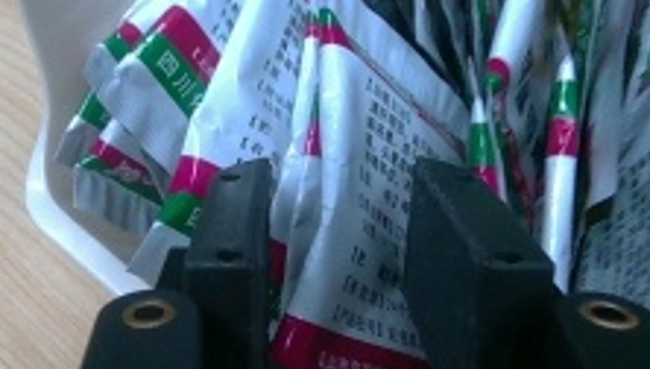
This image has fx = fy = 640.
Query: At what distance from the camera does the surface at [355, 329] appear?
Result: Looks like 9.8 centimetres.
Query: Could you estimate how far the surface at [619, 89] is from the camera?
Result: Maybe 12.1 centimetres.
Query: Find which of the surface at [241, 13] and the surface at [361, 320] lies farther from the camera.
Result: It's the surface at [241, 13].
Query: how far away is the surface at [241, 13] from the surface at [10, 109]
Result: approx 13.0 centimetres
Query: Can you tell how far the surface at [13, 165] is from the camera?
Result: Estimated at 20.0 centimetres.
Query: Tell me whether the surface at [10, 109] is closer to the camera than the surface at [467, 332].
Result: No
